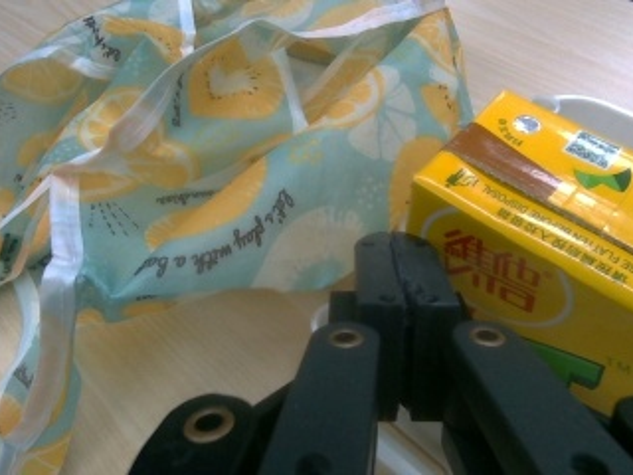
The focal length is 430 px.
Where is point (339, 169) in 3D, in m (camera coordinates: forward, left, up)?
(0.144, -0.008, 0.023)

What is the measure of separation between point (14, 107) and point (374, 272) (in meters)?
0.23

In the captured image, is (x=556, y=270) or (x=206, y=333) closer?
(x=556, y=270)

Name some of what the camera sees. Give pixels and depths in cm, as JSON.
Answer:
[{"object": "yellow drink carton", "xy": [582, 248], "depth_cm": 8.8}]

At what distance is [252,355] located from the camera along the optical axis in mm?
185

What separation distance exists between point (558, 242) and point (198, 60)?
0.392 ft

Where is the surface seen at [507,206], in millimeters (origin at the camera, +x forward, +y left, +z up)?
(95, -44, 7)

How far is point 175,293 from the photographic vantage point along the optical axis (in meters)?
0.12

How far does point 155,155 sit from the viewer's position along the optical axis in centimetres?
13.2

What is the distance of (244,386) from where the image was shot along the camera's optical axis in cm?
17.7

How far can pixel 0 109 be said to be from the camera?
224 mm

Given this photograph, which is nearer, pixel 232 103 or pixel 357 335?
pixel 357 335

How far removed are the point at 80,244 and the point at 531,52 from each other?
1.096ft

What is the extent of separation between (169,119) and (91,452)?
127 mm

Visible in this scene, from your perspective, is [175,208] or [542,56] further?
[542,56]

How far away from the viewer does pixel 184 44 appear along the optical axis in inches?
9.12

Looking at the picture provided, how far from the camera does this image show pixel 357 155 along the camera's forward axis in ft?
0.49

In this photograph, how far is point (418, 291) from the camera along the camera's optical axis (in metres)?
0.08
